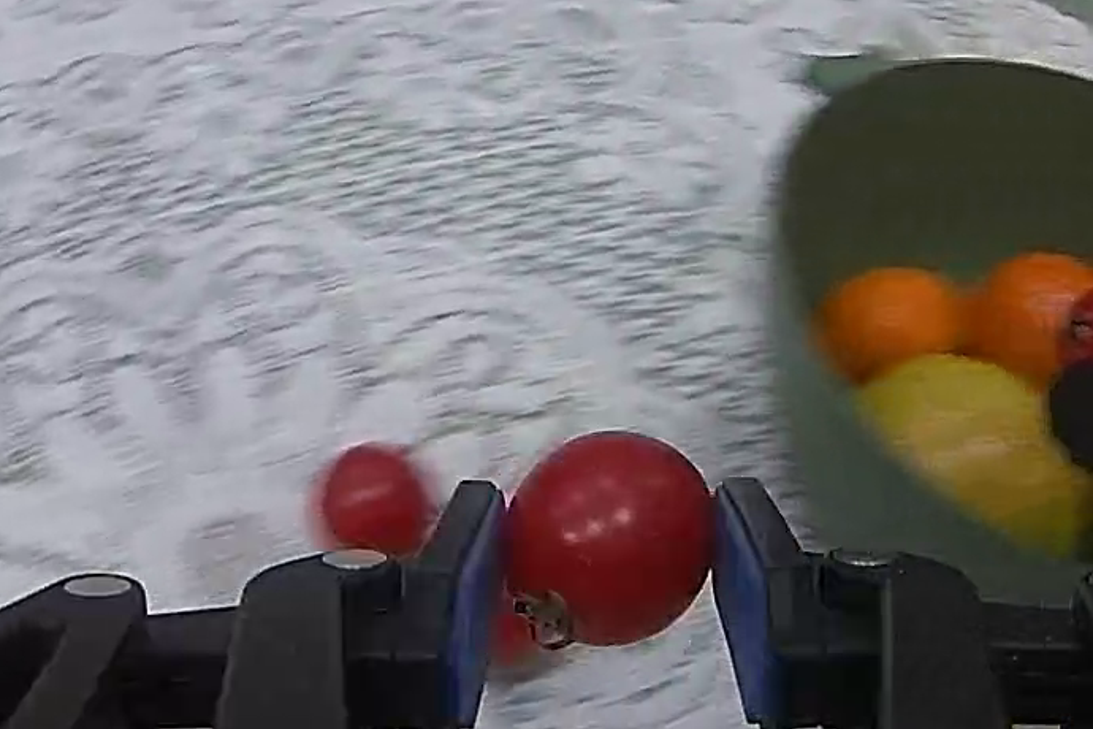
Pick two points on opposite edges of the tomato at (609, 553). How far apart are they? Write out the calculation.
Real size ≈ 2.7 cm
Edge pixels: (609, 433), (609, 644)
Size in the image = 644 − 433 = 211 px
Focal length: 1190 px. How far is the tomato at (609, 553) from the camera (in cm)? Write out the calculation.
Depth = focal length × real size / size in the image = 1190 × 2.7 / 211 = 15.2 cm
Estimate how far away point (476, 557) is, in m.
0.123
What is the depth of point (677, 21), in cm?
49.4
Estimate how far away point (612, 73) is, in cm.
45.5
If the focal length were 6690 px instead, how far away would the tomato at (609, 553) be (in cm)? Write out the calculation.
Depth = focal length × real size / size in the image = 6690 × 2.7 / 211 = 85.6 cm
